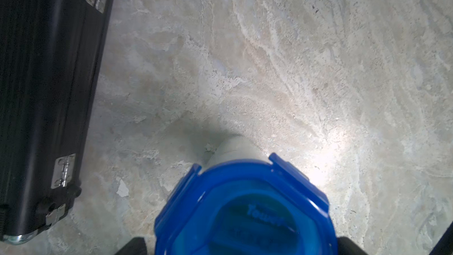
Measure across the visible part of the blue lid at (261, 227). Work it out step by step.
Real span ≈ 8.5 cm
Edges: (154, 227), (333, 227)
Span in pixels = 333 - 154 = 179 px
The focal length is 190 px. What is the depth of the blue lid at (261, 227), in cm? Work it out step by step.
Depth = focal length * real span / span in pixels = 190 * 8.5 / 179 = 9.0 cm
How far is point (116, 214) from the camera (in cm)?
24.1
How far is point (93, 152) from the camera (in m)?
0.23
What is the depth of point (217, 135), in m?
0.23
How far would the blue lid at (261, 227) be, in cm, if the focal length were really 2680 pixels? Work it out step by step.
Depth = focal length * real span / span in pixels = 2680 * 8.5 / 179 = 127.3 cm
